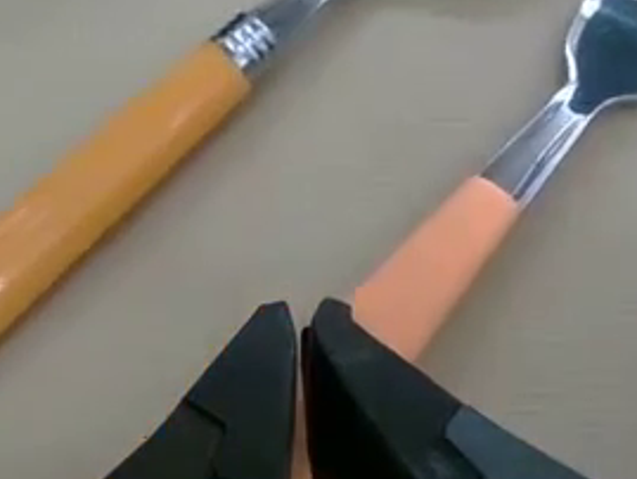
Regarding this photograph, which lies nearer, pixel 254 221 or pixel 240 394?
pixel 240 394

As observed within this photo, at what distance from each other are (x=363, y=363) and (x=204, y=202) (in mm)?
73

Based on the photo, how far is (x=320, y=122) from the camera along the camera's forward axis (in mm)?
154

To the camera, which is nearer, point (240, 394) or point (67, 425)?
point (240, 394)

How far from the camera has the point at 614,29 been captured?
0.153 metres

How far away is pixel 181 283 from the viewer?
5.67 inches

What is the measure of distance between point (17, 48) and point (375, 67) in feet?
0.263

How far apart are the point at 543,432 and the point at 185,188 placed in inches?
3.08

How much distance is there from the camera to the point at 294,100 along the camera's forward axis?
6.15 inches

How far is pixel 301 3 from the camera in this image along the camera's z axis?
0.157 m

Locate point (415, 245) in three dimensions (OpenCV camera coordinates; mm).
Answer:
(16, 1, 135)

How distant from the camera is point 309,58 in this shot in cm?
16.0

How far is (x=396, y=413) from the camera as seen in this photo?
74 mm

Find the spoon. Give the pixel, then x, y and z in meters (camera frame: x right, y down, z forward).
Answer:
(197, 105), at (-0.024, -0.026, 0.146)

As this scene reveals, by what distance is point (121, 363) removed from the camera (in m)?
0.139

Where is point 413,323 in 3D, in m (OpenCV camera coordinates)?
(0.015, 0.014, 0.131)

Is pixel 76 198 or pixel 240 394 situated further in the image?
pixel 76 198
